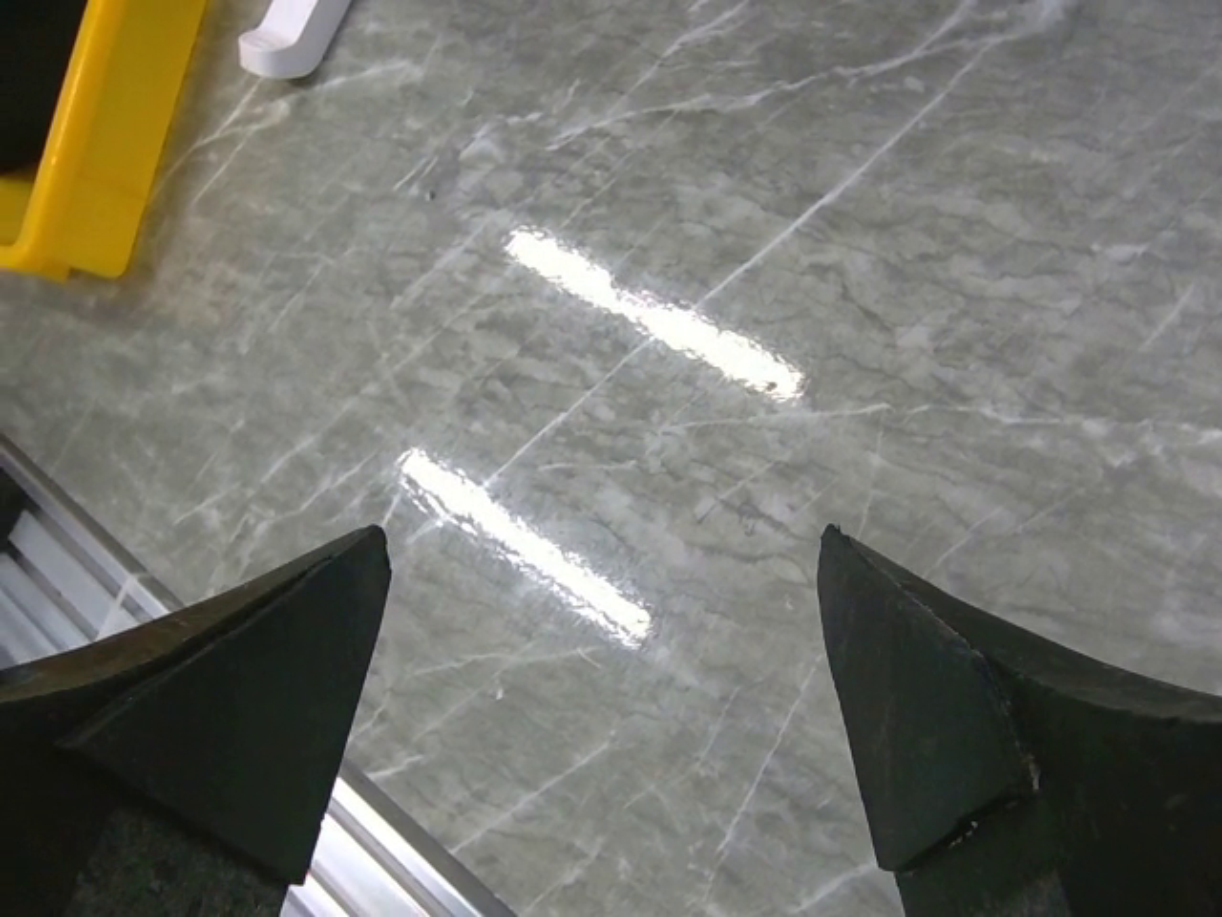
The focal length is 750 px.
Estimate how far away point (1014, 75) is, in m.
0.293
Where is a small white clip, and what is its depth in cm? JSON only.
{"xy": [291, 42], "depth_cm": 39.6}
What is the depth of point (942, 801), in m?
0.090
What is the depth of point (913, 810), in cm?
9.9
